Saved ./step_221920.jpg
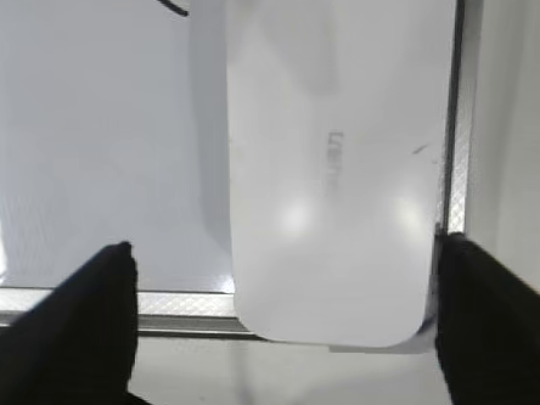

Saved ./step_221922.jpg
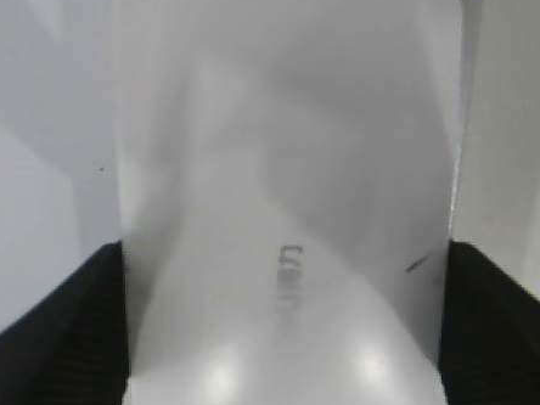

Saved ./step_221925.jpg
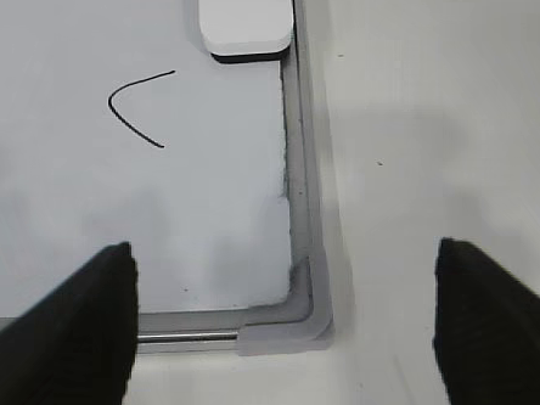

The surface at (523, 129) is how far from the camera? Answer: ~378 mm
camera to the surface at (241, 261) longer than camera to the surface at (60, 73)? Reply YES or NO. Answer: NO
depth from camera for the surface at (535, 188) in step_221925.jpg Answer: ~355 mm
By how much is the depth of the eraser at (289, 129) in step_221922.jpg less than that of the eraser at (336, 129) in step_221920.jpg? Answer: 62 mm
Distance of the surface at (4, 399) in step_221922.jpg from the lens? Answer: ~73 mm
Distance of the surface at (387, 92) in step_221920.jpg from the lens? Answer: ~160 mm
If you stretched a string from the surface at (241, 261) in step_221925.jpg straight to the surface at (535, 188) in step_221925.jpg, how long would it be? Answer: ~182 mm
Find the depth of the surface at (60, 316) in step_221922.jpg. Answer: ~92 mm
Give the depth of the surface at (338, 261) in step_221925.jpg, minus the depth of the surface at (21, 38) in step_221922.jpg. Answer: 203 mm
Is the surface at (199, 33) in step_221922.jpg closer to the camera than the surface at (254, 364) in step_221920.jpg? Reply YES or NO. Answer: YES
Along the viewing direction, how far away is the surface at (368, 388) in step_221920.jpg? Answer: ~257 mm
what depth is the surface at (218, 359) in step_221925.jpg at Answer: ~308 mm
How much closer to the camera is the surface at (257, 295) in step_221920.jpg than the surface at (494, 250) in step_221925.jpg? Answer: 143 mm
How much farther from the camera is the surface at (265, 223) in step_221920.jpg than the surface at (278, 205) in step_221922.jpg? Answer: 73 mm
